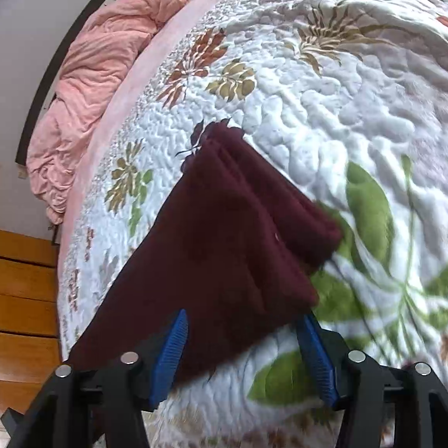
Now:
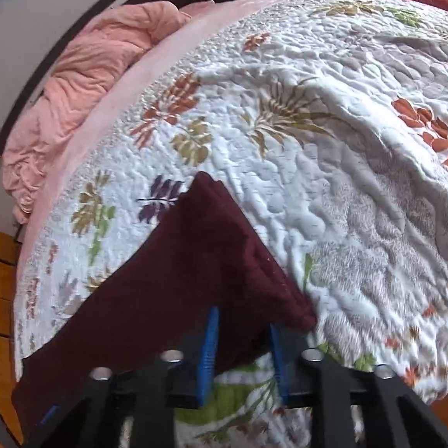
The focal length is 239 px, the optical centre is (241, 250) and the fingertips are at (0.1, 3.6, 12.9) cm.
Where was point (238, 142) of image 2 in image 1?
[286, 66]
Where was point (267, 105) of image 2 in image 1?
[308, 31]
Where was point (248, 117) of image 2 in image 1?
[289, 45]
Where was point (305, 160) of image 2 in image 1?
[369, 69]
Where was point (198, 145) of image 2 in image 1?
[239, 81]
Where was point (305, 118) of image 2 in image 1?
[355, 34]
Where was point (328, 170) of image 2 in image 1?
[396, 75]
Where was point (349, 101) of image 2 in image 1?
[398, 11]
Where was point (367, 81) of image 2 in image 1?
[404, 1]
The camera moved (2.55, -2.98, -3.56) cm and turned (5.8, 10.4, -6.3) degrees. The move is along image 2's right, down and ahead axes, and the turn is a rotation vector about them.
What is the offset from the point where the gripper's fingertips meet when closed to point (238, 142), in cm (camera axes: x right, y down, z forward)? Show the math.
In image 1: (286, 66)
Lens distortion: too large to triangulate
Estimated depth ≈ 20.2 cm
Right of the camera ≈ -0.3 cm
Down from the camera ≈ -9.9 cm
Offset = (right, down, depth) − fingertips = (-0.3, -9.9, 20.2) − (0.1, 3.6, 12.9) = (-0.4, -13.5, 7.3) cm
Between the fingers? no
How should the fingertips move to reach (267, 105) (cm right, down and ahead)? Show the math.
In image 1: (308, 31)
Lens distortion: too large to triangulate
Estimated depth ≈ 19.8 cm
Right of the camera ≈ 2.4 cm
Down from the camera ≈ -13.8 cm
Offset = (right, down, depth) − fingertips = (2.4, -13.8, 19.8) − (0.1, 3.6, 12.9) = (2.3, -17.4, 6.9) cm
Between the fingers? no
